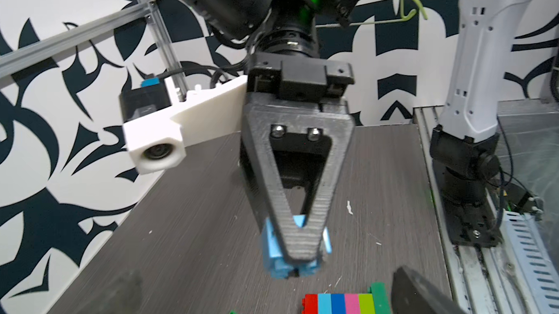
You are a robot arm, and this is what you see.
sideways offset of the light blue brick seen at column 273, row 256 from fingertips	Right 0.5 centimetres
the light blue brick seen at column 273, row 256 along-axis distance ahead of gripper	3.1 centimetres
